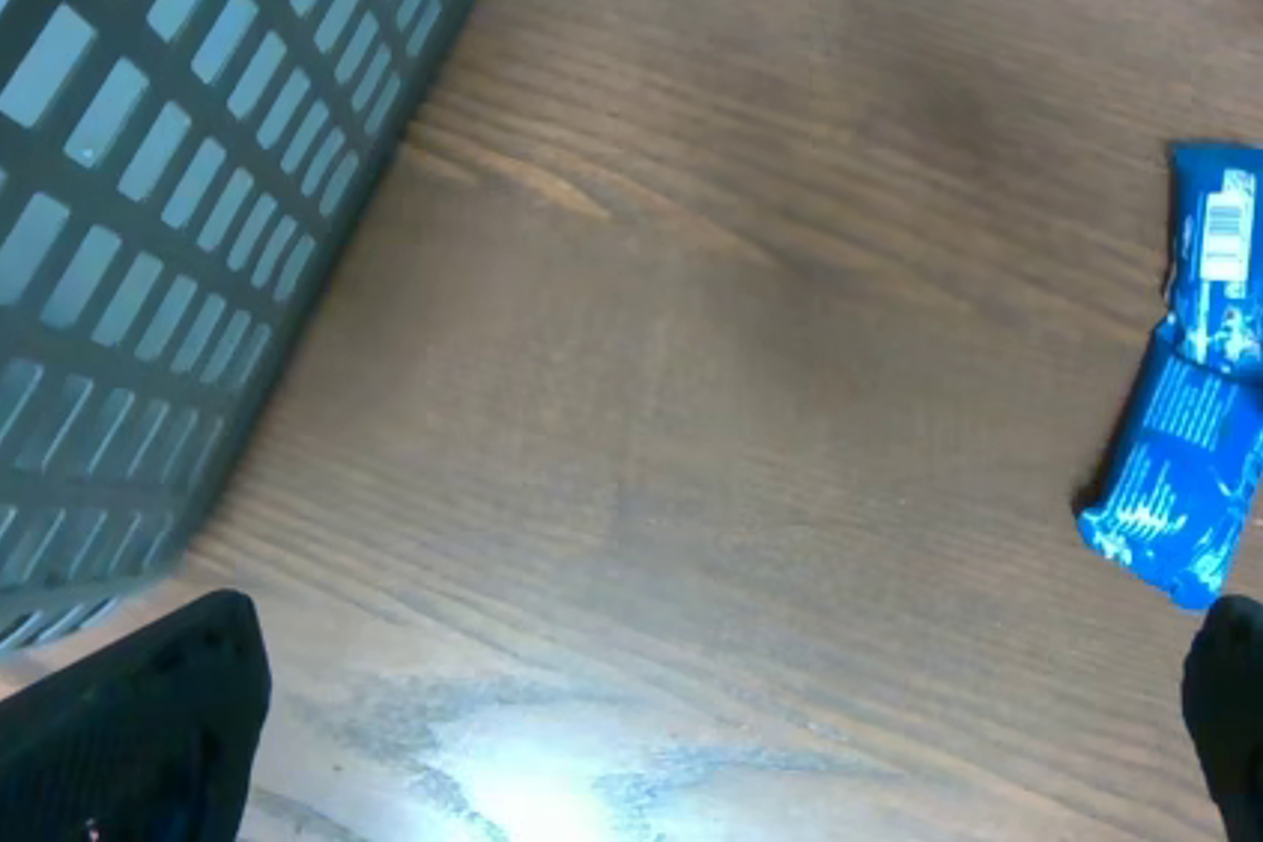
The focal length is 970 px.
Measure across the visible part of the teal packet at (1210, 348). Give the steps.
Real span ≈ 18.6 cm
Edge pixels: (1150, 582), (1261, 152)
Span in pixels = √((1261 − 1150)² + (582 − 152)²) = 444 px
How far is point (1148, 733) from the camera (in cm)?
36.8
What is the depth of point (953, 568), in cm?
38.5
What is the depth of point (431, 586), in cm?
38.3
